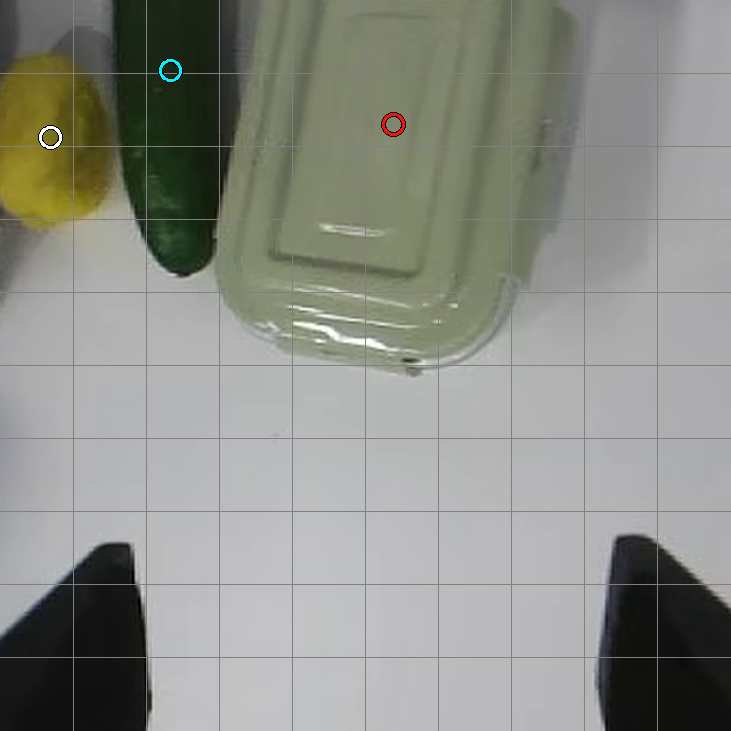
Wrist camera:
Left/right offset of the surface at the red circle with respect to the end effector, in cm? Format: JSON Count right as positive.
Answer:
{"right_cm": 1.3}
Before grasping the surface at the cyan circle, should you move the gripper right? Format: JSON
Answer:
{"value": false}
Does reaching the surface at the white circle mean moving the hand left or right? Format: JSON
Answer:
{"value": "left"}
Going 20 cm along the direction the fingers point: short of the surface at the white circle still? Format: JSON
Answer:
{"value": true}
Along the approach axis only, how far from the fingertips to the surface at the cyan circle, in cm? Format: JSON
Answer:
{"value_cm": 31.0}
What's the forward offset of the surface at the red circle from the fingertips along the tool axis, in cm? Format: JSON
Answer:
{"value_cm": 23.7}
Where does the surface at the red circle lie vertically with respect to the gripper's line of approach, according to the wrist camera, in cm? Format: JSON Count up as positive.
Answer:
{"up_cm": 1.1}
